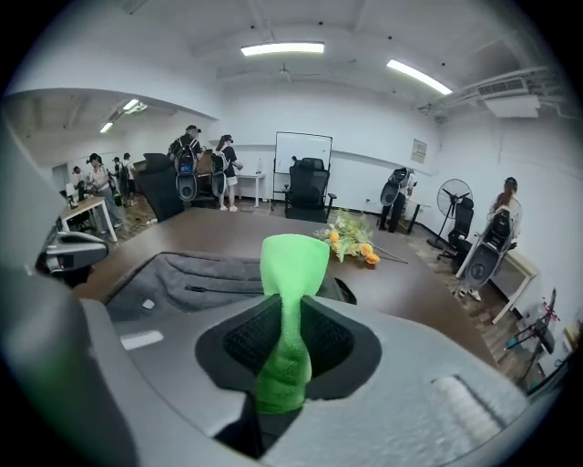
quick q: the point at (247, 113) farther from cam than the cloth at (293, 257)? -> Yes
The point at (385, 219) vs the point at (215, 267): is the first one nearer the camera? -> No
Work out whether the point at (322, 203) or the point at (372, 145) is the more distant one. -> point at (372, 145)
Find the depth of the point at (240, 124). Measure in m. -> 2.77
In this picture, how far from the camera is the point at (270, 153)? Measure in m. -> 3.09
